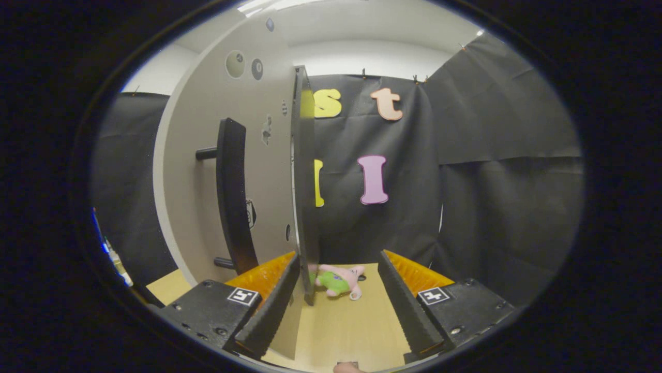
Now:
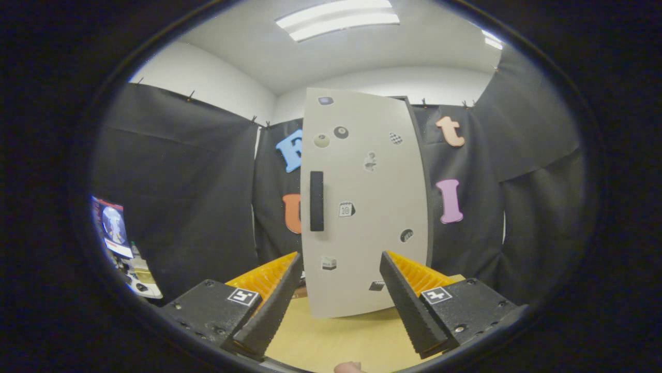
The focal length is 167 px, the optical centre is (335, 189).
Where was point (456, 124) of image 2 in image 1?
[396, 97]
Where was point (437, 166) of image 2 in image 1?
[363, 139]
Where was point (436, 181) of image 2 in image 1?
[358, 156]
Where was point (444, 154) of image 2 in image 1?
[374, 127]
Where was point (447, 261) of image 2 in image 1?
[370, 245]
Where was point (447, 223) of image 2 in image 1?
[367, 203]
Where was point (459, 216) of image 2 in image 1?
[383, 198]
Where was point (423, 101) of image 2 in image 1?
[363, 71]
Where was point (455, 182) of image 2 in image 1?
[381, 159]
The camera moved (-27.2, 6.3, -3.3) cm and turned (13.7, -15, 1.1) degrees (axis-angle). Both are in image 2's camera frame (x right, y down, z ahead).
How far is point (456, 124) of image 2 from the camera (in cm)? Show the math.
Same point in image 1: (396, 97)
Lens distortion: too large to triangulate
Depth by eye ≈ 85.6 cm
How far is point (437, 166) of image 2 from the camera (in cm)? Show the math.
Same point in image 1: (363, 139)
Lens distortion: too large to triangulate
Depth by eye ≈ 91.9 cm
